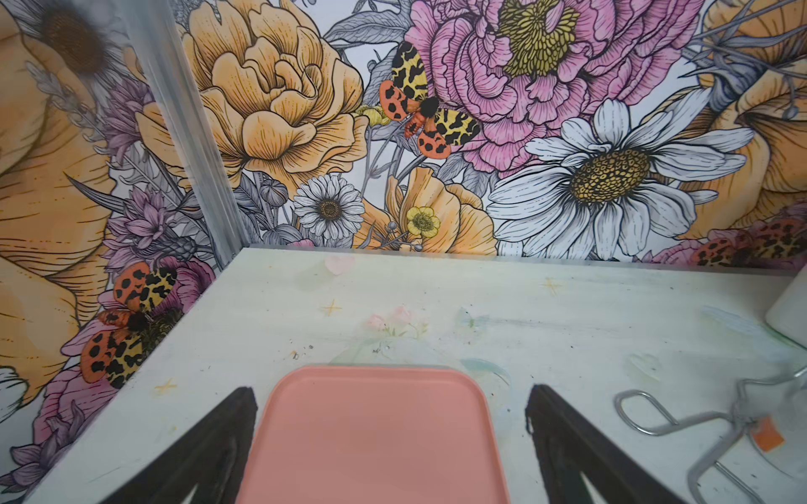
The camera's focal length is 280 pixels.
the bare pink tray at [365, 434] lateral displacement from the jaws - 3 centimeters to the left.
gripper approach distance the bare pink tray at [365, 434] - 11 centimeters.
